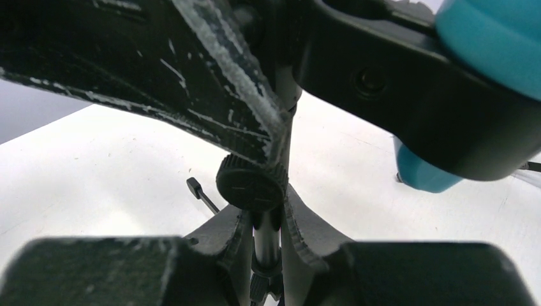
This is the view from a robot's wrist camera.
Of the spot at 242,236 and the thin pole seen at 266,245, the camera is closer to the spot at 242,236.
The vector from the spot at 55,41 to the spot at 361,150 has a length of 322 mm.
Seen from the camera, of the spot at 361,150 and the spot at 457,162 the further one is the spot at 361,150.
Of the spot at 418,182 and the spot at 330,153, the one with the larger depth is the spot at 330,153.
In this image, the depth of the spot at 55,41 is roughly 62 mm.
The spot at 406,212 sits 269 mm from the camera.
